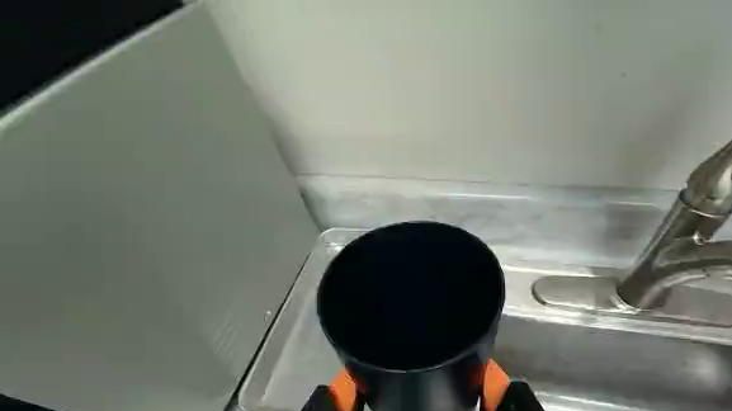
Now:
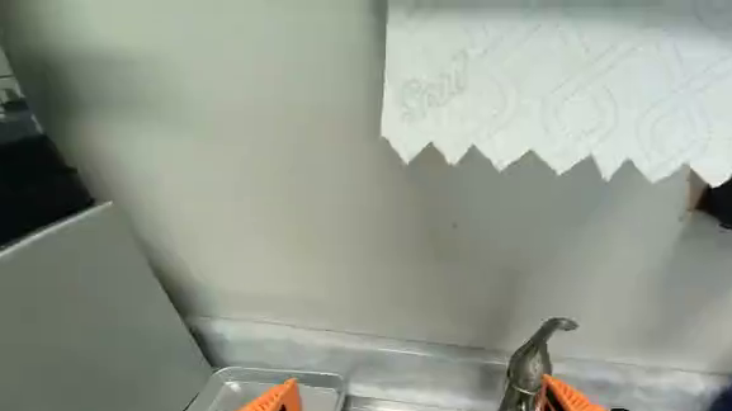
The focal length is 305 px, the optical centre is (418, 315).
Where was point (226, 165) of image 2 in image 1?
out of view
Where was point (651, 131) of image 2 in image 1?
out of view
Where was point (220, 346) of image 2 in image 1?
[324, 208]
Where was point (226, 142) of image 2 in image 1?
out of view
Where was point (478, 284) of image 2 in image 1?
[641, 85]
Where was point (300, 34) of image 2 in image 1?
out of view
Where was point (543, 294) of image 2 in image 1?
[731, 95]
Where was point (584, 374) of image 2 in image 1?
out of view
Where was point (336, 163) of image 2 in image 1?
out of view
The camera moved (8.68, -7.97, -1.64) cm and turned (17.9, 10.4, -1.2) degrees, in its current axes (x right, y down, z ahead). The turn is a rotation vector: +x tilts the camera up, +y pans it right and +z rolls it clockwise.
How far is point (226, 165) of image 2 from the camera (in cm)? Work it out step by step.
In image 1: out of view, so can't triangulate
Depth by eye ≈ 35.7 cm
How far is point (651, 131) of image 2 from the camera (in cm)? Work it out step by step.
In image 1: out of view, so can't triangulate
Depth by eye ≈ 12.6 cm
